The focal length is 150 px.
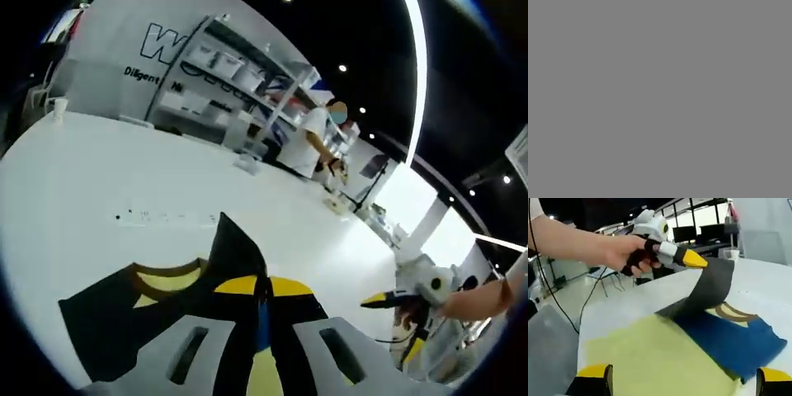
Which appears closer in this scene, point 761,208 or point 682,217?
point 761,208

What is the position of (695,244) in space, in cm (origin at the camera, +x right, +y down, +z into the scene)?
(65.1, -99.5, 257.4)

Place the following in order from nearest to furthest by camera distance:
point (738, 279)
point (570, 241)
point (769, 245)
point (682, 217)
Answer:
point (570, 241), point (738, 279), point (769, 245), point (682, 217)

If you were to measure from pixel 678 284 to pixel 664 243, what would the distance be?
17.57 inches

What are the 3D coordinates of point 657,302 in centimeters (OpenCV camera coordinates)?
(-1.1, 2.1, 56.3)

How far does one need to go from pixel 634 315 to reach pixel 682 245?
2476mm

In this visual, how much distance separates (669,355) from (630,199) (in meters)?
0.823

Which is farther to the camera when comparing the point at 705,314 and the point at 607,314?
the point at 607,314

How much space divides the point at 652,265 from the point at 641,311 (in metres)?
0.241

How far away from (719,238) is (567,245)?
2.858 meters

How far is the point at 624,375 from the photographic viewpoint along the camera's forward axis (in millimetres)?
267

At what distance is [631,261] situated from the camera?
31.8 centimetres

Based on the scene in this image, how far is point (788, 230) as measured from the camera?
1509 mm

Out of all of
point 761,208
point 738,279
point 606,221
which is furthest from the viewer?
point 761,208

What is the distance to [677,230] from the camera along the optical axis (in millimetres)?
2789

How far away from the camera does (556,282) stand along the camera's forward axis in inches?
193.25

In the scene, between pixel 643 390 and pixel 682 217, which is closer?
pixel 643 390

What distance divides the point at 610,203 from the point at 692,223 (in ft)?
13.732

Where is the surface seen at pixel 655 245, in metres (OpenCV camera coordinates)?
(-0.012, -0.102, 0.282)

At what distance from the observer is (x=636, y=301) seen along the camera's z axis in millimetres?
617

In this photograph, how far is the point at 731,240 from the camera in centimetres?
235.9

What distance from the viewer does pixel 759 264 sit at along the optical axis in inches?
30.82

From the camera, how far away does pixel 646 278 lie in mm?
3794
